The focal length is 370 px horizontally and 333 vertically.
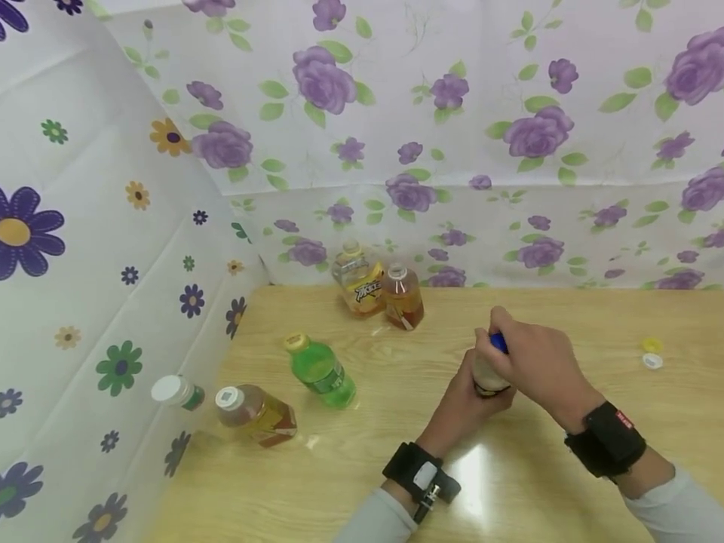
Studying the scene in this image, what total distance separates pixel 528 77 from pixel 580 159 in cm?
15.3

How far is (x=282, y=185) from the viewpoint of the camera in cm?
62.3

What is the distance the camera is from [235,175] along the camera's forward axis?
0.613 metres

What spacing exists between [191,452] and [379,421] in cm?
30.7

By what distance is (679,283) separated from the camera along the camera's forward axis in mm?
658

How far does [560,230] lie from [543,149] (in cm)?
18.4

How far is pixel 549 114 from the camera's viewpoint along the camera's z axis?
45.6cm

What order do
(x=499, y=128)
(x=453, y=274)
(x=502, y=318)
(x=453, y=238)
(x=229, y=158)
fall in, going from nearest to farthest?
(x=502, y=318) → (x=499, y=128) → (x=229, y=158) → (x=453, y=238) → (x=453, y=274)

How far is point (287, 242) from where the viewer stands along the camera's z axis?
2.432ft

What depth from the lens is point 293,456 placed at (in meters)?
0.616

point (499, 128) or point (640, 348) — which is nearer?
point (499, 128)

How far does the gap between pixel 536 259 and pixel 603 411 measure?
382 mm

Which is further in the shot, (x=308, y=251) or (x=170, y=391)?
(x=308, y=251)

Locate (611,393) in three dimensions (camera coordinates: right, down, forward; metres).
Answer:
(0.419, 0.230, 0.574)

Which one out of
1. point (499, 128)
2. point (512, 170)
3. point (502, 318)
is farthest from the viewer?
point (512, 170)

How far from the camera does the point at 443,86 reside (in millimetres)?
457

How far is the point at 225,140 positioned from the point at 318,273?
34.6 centimetres

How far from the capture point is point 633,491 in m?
0.322

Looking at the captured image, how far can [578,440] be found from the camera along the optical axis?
35.2 cm

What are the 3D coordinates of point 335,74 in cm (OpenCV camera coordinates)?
(-3.2, -27.6, 47.9)

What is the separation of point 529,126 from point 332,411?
1.918 ft

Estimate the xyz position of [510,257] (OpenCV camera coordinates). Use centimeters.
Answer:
(28.7, -3.0, 68.4)

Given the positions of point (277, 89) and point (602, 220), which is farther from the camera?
point (602, 220)
